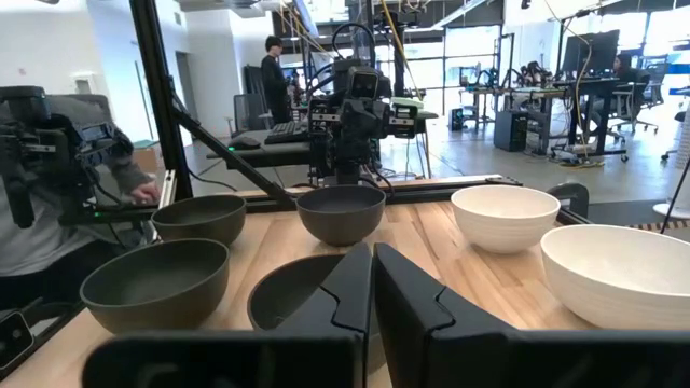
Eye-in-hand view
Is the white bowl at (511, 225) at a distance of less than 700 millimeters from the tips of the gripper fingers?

yes

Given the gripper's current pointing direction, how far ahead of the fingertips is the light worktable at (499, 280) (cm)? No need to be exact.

Around 29 centimeters to go.

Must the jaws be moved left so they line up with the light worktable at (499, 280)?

no

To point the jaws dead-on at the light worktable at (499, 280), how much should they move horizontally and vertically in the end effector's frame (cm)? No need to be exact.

You'd move 19 centimeters to the right and 21 centimeters down.

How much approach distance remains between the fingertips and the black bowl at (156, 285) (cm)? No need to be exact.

Approx. 29 centimeters.

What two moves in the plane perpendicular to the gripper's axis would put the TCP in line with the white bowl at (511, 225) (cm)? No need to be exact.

To center the white bowl at (511, 225) on the tool axis, the gripper moves 22 centimeters to the right and 15 centimeters down.

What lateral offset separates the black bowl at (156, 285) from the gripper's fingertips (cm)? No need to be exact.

25 centimeters to the left.

